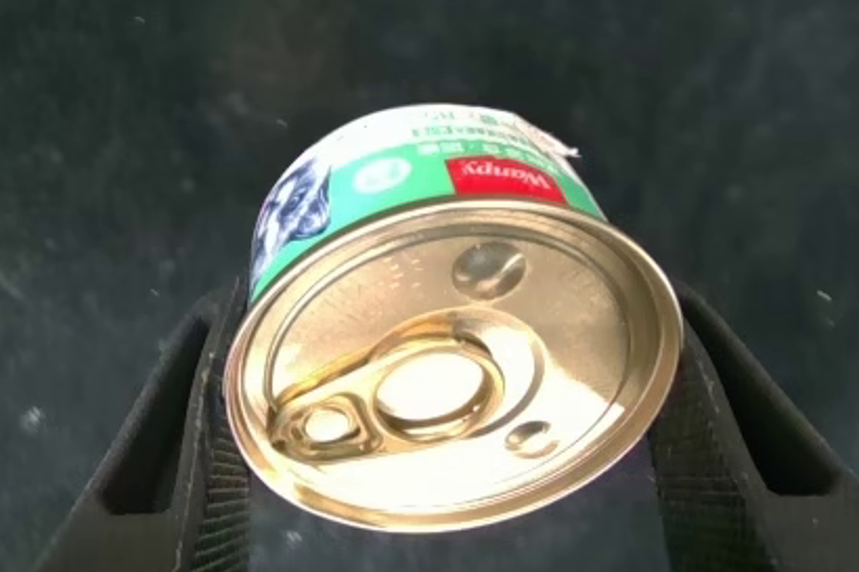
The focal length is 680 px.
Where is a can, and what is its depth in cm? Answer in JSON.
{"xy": [451, 363], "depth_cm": 10.0}
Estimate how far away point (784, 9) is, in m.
0.168
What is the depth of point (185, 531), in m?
0.080
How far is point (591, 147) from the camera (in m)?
0.165
